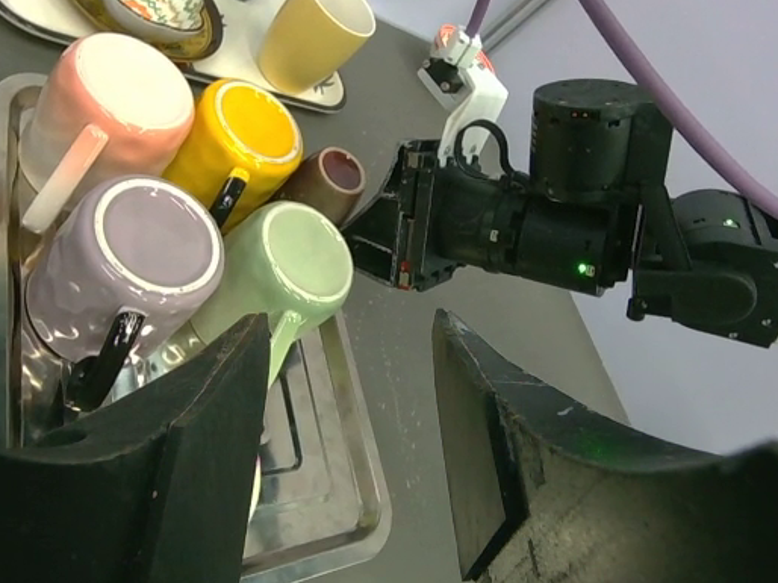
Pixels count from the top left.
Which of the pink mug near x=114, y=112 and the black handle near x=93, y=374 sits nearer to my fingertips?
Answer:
the black handle
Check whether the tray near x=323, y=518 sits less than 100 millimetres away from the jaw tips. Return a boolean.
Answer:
false
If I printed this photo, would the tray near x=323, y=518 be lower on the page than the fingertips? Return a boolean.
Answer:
true
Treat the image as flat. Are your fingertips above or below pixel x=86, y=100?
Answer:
below
